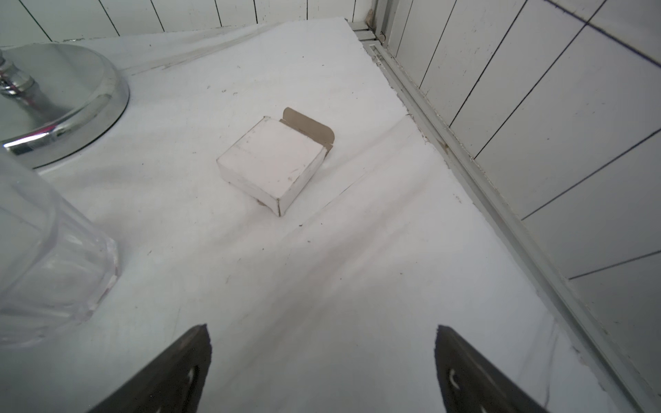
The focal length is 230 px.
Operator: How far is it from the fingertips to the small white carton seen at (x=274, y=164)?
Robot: 11.8 centimeters
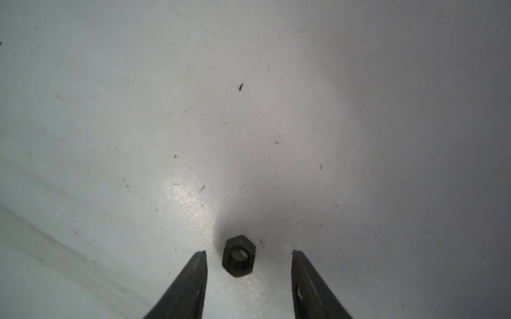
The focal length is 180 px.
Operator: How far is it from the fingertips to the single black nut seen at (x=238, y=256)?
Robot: 1.2 centimeters
